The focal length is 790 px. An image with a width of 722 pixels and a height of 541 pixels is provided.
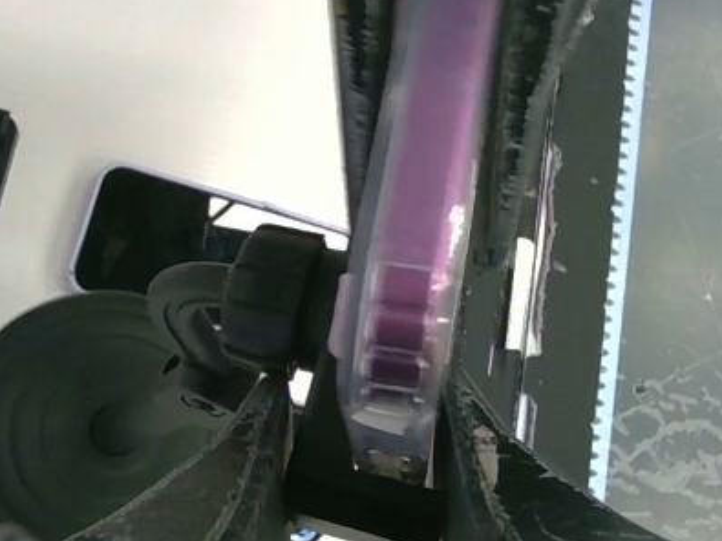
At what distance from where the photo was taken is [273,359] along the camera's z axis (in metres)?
0.13

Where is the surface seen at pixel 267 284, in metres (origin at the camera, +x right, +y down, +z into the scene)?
(-0.015, 0.002, 0.130)

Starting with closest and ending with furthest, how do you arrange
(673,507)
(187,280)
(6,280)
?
1. (187,280)
2. (6,280)
3. (673,507)

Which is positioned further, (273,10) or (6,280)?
(273,10)

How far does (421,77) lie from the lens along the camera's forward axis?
0.09 m

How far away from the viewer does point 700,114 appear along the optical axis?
540 mm

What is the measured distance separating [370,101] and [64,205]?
352 millimetres

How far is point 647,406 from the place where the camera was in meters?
0.50

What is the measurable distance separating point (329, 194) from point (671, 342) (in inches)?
9.63

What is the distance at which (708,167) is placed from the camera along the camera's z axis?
0.54m

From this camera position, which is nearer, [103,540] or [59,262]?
[103,540]

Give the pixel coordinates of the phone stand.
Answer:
(55,430)

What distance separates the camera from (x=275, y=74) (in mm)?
462

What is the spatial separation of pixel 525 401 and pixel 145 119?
276mm

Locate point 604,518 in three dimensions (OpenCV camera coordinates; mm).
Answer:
(25, 25, 79)

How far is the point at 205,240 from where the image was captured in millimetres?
432

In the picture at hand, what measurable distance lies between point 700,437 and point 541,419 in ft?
0.39

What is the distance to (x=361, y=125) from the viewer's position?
4.31 inches
